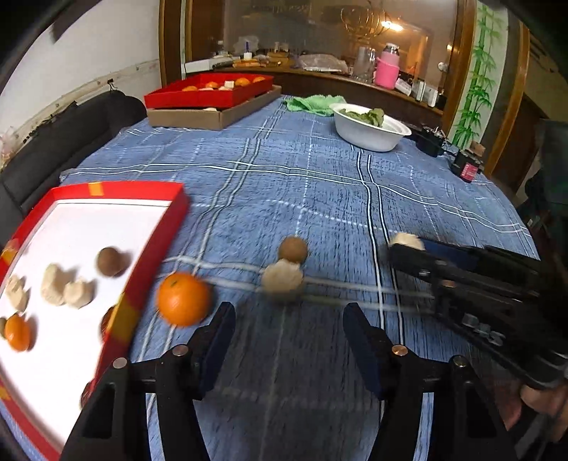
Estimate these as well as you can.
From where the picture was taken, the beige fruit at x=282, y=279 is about 0.136m away.
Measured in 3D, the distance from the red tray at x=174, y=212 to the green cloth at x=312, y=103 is 0.441m.
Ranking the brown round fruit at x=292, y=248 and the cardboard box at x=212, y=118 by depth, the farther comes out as the cardboard box.
